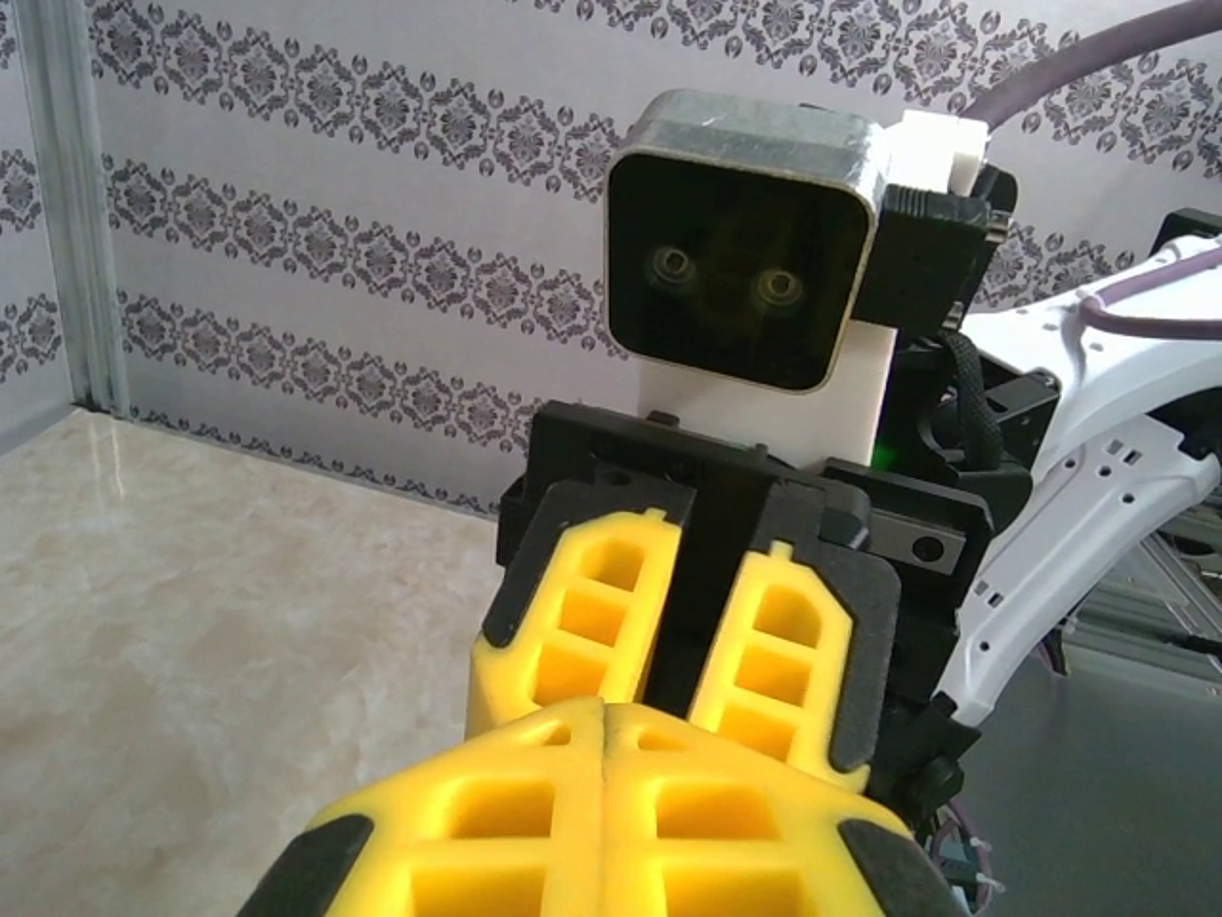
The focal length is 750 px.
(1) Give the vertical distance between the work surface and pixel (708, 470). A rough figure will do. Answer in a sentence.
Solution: Its height is 14 in.
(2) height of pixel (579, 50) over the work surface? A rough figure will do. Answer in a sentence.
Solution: It's 16 in up.
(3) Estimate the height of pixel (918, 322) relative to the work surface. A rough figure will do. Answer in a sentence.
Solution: It's 16 in up.
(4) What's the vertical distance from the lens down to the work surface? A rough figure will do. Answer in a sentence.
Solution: The camera is at 17 in.
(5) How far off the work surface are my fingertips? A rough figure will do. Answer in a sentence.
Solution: The tips are 14 in up.
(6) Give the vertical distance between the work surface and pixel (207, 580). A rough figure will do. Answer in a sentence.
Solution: It's 0 in up.
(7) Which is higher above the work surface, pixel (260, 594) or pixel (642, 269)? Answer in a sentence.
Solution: Pixel (642, 269) is higher.
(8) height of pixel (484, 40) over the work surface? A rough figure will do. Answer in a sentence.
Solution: Its height is 16 in.
